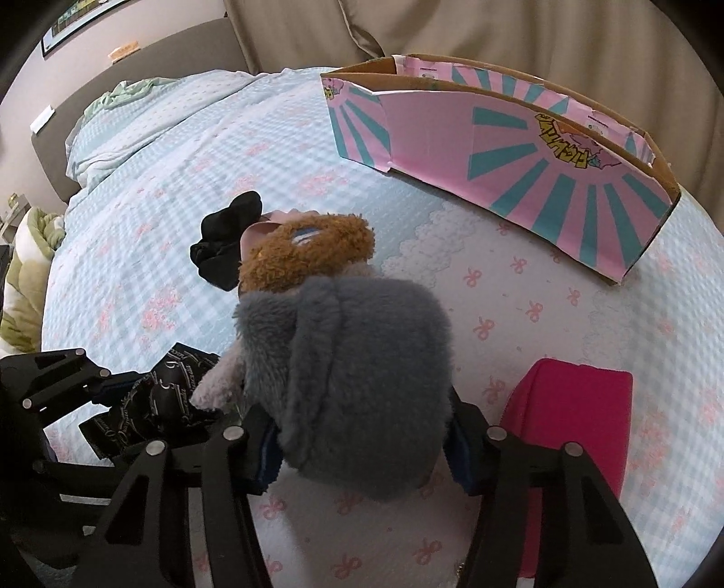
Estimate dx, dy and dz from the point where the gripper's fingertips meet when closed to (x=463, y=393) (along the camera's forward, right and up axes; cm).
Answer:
(0.5, 5.2, -0.8)

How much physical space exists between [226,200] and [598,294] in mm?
358

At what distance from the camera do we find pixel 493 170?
0.168 m

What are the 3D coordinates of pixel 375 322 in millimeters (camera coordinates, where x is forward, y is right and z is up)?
(83, 4, -4)

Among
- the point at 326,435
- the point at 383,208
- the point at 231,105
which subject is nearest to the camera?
the point at 326,435

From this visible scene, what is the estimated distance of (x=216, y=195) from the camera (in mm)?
271

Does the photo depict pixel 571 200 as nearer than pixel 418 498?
No

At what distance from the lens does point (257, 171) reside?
286 mm

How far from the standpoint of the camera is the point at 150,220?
10.68 inches

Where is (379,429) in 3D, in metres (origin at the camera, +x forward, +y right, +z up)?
(0.076, 0.005, -0.035)

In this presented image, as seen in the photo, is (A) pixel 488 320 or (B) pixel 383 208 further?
(B) pixel 383 208

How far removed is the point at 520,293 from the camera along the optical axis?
16.1 cm

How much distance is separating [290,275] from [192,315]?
0.404 feet

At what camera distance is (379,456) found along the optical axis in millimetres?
76

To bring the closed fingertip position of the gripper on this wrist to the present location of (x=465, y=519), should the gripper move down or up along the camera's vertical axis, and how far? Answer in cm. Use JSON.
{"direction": "down", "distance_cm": 6.4}

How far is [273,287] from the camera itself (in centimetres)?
11.2

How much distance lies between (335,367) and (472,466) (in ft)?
0.163

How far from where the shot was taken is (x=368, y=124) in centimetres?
21.2

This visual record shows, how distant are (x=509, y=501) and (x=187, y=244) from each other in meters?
0.297

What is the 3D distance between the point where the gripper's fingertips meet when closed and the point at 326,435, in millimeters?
54

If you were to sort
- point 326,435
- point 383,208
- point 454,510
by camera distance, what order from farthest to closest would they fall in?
point 383,208
point 454,510
point 326,435

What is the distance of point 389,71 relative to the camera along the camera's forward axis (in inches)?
9.64

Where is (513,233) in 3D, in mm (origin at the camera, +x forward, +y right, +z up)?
(189, 119, 59)

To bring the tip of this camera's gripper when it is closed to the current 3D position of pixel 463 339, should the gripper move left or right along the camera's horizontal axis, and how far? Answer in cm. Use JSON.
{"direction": "right", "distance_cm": 5.7}

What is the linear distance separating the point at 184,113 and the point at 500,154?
0.989 metres

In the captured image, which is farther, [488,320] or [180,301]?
[180,301]

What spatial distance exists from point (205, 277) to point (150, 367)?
0.084m
